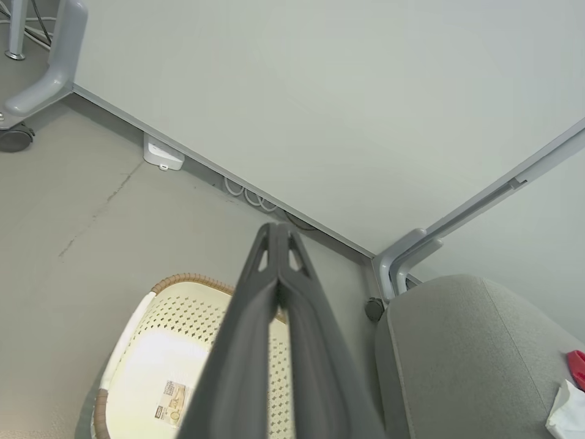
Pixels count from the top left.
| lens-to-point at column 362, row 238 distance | 88.9 cm |
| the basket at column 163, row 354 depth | 46.5 cm |
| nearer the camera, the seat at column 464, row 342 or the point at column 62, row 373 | The point at column 62, row 373 |
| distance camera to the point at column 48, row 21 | 73.5 cm |
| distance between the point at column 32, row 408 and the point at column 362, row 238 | 77.4 cm |
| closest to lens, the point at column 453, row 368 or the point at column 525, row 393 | The point at column 525, row 393 |
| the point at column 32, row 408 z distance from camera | 34.4 cm |
